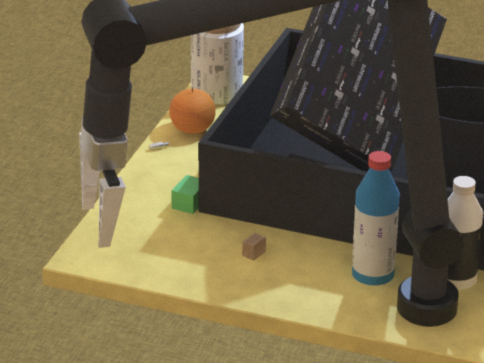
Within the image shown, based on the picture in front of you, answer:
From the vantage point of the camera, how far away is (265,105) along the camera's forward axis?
2904mm

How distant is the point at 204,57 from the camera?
9.664 ft

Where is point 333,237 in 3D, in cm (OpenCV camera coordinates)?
(13.3, 8.1, 265.1)

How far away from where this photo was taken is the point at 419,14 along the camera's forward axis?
7.308 feet

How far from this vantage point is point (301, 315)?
249.2cm

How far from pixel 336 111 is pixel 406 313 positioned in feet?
1.082

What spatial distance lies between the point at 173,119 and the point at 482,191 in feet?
1.724

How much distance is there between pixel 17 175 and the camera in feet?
14.549

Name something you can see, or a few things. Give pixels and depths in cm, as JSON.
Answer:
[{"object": "bottle", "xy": [470, 230], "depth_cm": 249.8}, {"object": "block", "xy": [254, 246], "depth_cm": 259.2}]

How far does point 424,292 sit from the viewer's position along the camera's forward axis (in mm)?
2461

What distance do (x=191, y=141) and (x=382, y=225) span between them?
493 mm

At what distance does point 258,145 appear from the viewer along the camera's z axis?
9.441 ft

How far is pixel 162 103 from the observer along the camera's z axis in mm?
4746

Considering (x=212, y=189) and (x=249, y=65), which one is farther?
(x=249, y=65)

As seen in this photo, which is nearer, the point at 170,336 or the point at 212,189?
the point at 212,189

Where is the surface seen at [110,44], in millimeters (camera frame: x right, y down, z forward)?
(-151, -157, 2090)

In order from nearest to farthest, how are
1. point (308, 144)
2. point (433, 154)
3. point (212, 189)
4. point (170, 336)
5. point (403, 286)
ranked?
point (433, 154) < point (403, 286) < point (212, 189) < point (308, 144) < point (170, 336)

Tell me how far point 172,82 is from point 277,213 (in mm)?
2214
